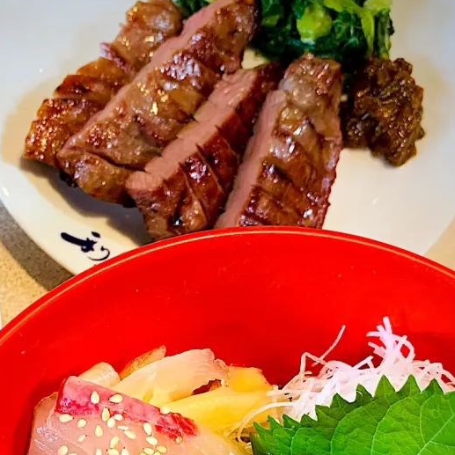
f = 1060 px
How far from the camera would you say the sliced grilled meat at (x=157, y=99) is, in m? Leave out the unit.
0.343
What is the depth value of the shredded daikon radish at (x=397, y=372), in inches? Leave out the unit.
10.8
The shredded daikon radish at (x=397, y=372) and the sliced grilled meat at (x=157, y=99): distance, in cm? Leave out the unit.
12.8
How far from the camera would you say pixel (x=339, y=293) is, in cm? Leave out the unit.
27.1
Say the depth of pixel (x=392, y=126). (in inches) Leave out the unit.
13.5
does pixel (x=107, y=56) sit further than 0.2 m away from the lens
Yes.
